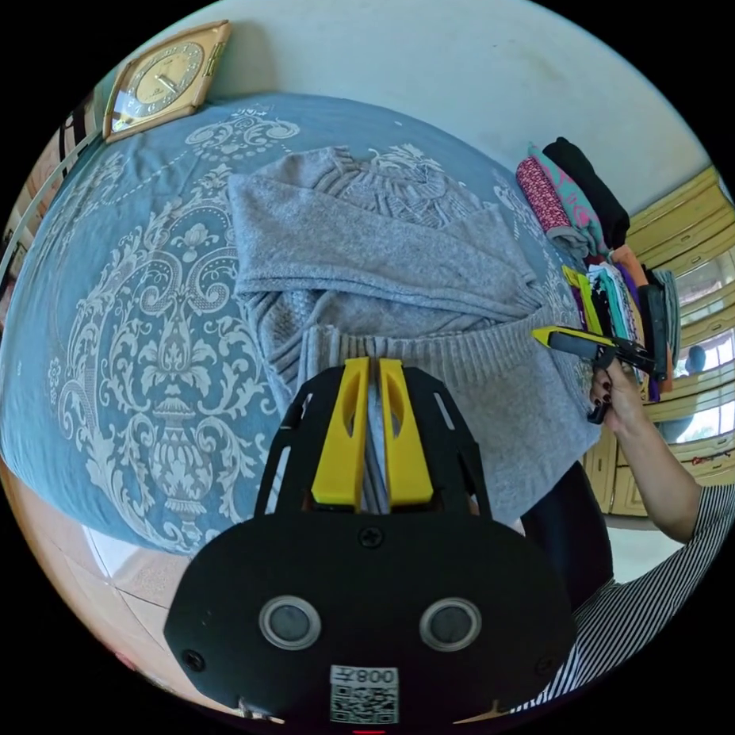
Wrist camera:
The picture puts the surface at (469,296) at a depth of 27.2 centimetres.
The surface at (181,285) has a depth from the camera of 20.0 centimetres.
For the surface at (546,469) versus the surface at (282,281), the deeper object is the surface at (546,469).
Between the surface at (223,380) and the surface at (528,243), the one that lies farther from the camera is the surface at (528,243).
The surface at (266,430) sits 20.3 centimetres from the camera.
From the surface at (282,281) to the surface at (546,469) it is 45.8 centimetres.
